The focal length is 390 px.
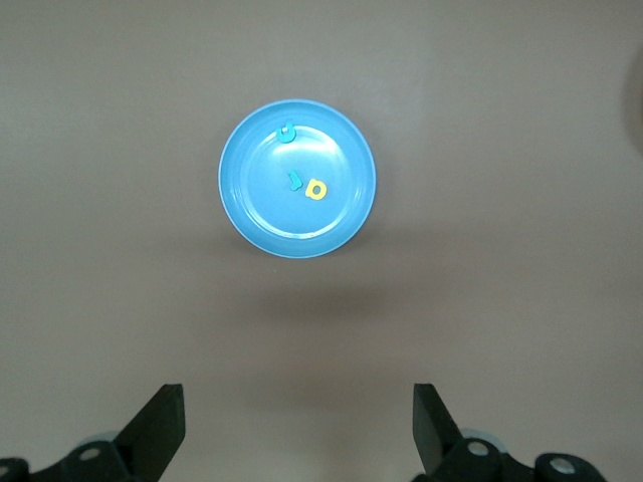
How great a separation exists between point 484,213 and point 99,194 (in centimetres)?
51.7

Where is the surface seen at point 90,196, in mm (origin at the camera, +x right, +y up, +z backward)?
(-314, 66, -519)

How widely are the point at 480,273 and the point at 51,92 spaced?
613mm

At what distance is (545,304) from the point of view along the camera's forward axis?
0.548 metres

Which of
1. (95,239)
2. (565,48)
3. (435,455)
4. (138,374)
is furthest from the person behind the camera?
(138,374)

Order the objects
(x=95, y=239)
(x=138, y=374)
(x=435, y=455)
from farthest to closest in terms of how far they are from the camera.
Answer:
(x=138, y=374) > (x=95, y=239) > (x=435, y=455)

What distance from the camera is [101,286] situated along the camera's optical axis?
54.6 centimetres

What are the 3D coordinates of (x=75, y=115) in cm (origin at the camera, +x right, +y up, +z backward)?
(-32.1, 16.7, -49.8)

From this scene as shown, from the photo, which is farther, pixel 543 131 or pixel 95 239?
pixel 95 239

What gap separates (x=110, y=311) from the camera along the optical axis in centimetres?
55.4

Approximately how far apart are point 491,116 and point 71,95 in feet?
1.763

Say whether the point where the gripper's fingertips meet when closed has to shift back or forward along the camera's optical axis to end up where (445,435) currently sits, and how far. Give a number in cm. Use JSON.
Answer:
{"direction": "back", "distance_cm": 5.0}

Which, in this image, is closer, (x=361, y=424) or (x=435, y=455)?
(x=435, y=455)

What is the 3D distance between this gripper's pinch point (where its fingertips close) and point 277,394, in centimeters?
44.8

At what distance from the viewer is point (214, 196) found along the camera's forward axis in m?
0.518

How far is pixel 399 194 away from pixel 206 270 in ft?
0.930

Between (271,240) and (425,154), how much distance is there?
230mm

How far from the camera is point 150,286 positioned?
545mm

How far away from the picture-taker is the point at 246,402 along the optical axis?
58.2cm

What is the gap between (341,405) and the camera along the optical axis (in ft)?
1.910

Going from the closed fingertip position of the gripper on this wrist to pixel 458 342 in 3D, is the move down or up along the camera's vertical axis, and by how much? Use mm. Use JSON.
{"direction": "down", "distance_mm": 79}

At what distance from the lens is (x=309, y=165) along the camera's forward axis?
1.654 feet

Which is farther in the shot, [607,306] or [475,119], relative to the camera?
[607,306]

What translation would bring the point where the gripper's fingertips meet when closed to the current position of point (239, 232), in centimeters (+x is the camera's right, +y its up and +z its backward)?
(-10.0, 7.9, -34.1)

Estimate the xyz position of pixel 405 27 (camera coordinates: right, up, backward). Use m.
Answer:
(0.099, 0.267, -0.474)

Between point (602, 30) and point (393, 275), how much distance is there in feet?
1.301

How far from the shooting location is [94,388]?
0.579 meters
